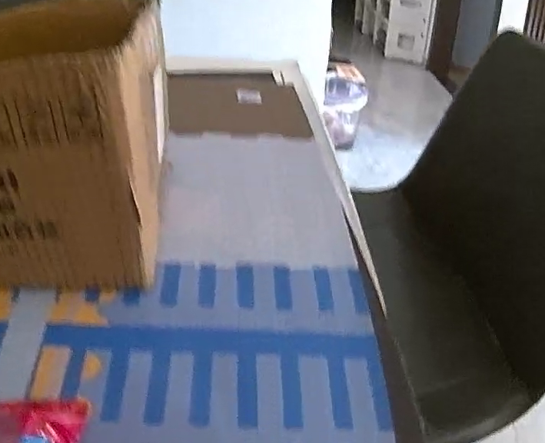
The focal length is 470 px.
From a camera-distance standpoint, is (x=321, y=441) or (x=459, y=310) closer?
(x=321, y=441)

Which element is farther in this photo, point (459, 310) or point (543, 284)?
point (459, 310)

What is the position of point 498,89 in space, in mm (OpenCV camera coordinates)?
(337, -207, 625)

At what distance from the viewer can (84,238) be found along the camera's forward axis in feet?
0.80

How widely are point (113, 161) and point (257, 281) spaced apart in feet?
0.41

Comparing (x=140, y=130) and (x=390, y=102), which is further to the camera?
(x=390, y=102)

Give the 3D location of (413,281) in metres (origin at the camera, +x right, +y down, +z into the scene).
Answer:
(0.209, 0.077, 0.674)

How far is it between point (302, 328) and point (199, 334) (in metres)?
0.06

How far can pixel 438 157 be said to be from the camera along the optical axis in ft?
2.39

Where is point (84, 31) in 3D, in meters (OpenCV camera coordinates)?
(-0.123, -0.143, 0.305)

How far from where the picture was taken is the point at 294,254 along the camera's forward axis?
1.050 ft

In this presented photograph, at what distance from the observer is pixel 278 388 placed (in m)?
0.23

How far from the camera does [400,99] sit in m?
2.73

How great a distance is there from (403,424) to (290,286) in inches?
4.39

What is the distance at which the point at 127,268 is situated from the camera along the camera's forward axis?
26.3cm

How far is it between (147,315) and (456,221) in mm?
559

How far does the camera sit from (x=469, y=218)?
26.07 inches

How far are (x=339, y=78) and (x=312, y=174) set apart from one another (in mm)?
1758

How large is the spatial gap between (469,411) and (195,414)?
42.2 cm

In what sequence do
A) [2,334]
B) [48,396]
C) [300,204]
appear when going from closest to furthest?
[48,396] < [2,334] < [300,204]

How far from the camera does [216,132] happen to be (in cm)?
45.9

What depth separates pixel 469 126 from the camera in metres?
0.67

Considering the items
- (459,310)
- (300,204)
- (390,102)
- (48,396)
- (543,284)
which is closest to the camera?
(48,396)
